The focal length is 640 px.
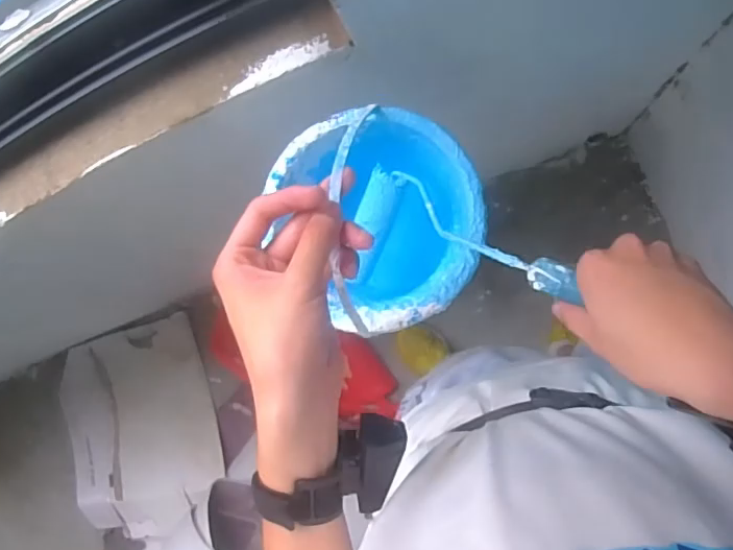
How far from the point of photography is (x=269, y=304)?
36.7 cm

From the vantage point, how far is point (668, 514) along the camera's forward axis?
300 millimetres

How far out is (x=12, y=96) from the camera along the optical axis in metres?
0.562

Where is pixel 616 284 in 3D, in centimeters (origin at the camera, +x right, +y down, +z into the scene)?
(14.2, 0.6, 34.5)

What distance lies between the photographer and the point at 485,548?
307 millimetres

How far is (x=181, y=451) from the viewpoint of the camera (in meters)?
1.806

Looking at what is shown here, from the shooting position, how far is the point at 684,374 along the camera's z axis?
0.306 metres

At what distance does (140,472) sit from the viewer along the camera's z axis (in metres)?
1.833

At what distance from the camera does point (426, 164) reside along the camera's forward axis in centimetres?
53.3

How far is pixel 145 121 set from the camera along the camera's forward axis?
1.889 feet
